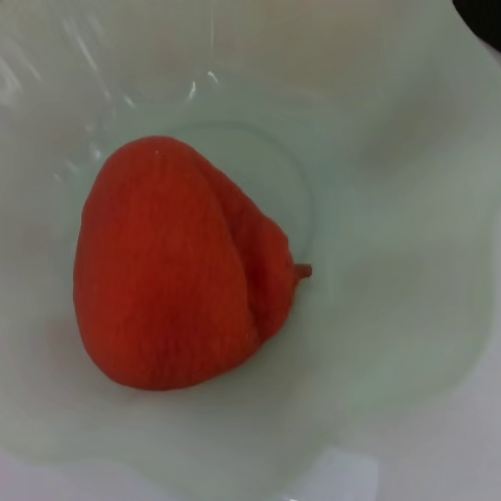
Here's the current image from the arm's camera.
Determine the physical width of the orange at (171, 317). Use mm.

76mm

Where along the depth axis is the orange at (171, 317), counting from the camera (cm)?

19.6cm

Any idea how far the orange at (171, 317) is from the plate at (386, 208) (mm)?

96mm

